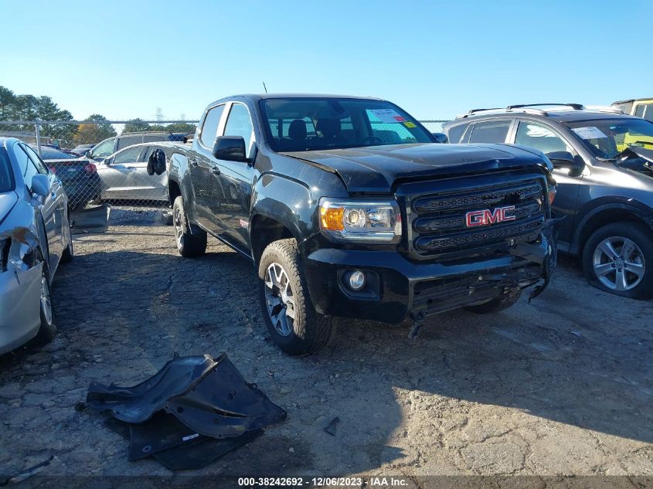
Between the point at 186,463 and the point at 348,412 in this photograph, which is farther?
the point at 348,412

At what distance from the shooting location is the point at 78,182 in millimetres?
10125

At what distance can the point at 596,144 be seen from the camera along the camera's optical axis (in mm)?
5961

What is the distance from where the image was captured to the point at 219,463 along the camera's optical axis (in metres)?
2.75

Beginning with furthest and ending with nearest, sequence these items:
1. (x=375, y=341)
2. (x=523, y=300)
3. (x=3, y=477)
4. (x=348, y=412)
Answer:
(x=523, y=300) > (x=375, y=341) > (x=348, y=412) > (x=3, y=477)

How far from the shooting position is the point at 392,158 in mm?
3674

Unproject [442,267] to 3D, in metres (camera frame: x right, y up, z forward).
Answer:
(0.71, -0.14, 3.37)

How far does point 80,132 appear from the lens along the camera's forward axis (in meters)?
13.0

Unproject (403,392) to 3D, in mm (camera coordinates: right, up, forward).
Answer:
(489, -948, 3502)

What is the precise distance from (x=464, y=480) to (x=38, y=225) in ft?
12.0

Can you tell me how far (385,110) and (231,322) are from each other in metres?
2.49

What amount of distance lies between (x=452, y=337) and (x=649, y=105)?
35.1ft

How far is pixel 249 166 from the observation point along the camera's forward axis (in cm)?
450

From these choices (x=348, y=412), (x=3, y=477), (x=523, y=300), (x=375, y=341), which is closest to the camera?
(x=3, y=477)

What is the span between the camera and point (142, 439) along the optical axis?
292cm

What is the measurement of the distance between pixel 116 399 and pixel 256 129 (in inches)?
93.9

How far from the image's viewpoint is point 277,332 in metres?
4.05

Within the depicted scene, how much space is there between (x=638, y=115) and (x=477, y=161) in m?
11.1

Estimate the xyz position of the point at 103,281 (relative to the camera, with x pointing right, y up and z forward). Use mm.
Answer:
(-2477, -411, 6078)

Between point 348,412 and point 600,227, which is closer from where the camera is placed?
point 348,412

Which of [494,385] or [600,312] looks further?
[600,312]

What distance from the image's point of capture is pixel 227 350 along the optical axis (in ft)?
13.6

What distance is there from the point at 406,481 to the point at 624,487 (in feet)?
3.33
